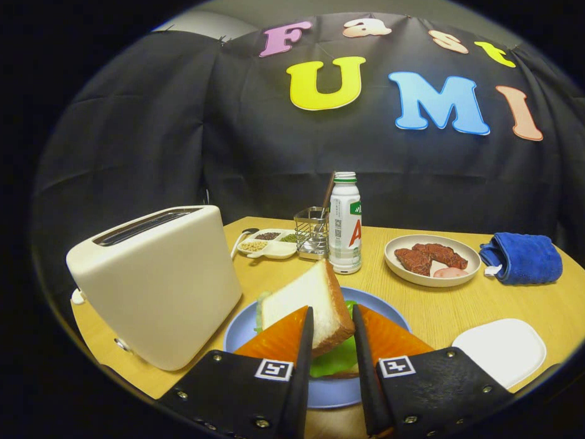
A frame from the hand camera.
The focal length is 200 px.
<question>From the camera, how far is the spot at pixel column 275, row 188, in inches?</question>
<answer>30.2 inches</answer>
<question>I need to know if the blue plate at column 242, row 334 is closer than 20 inches to the camera. Write 1 for yes and 0 for no.</question>
<answer>1</answer>
<question>For my depth test, please say which of the spot at pixel column 212, row 200 and the bottle at column 345, row 222 is the farther object.</question>
<answer>the spot at pixel column 212, row 200</answer>
